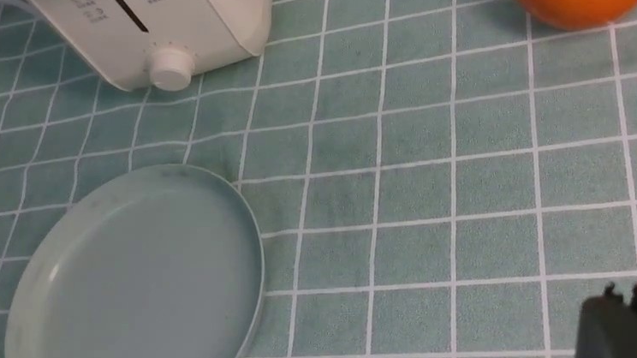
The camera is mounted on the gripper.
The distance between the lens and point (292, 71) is 22.2 inches.
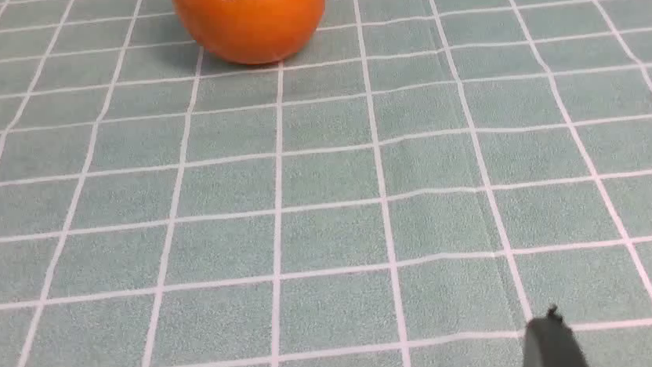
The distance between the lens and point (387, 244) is 11.8 inches.
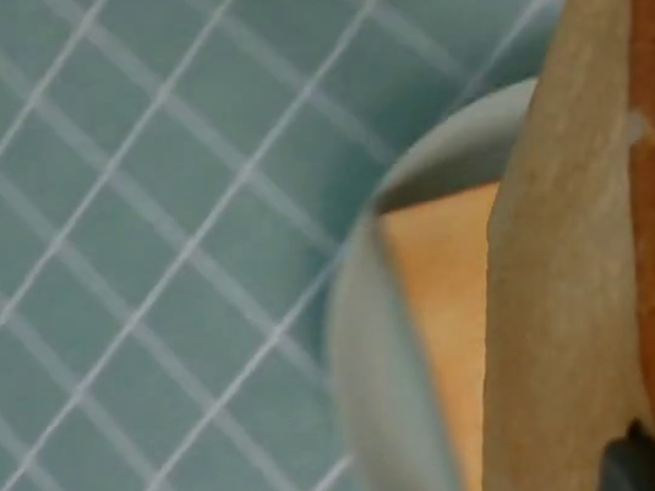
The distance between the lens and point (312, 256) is 16.0 inches.
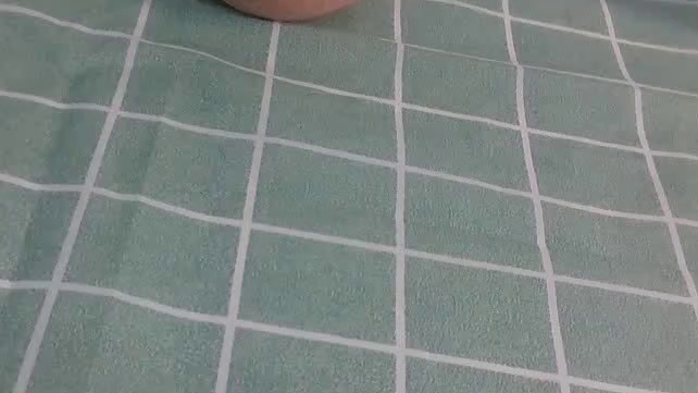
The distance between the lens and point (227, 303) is 10.1 inches.
